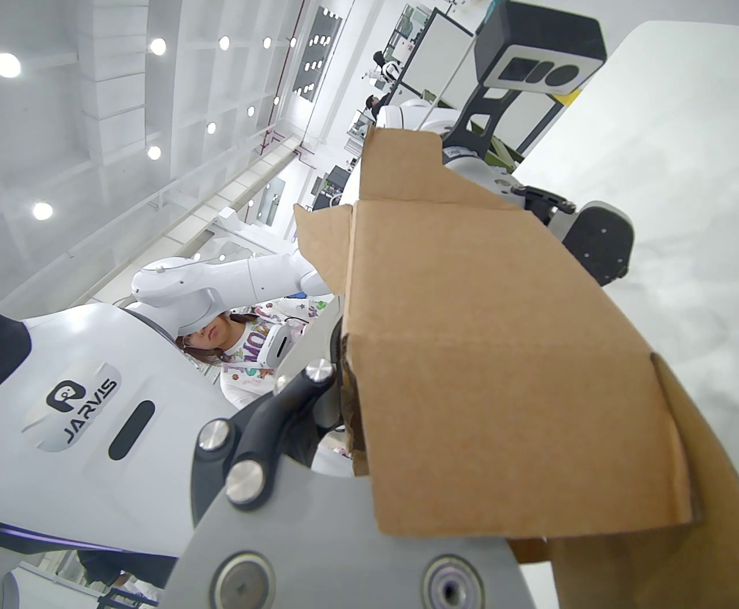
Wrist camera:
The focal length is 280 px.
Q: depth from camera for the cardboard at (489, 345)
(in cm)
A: 7 cm
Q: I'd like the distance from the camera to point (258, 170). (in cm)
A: 629 cm
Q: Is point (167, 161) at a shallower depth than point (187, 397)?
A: nope
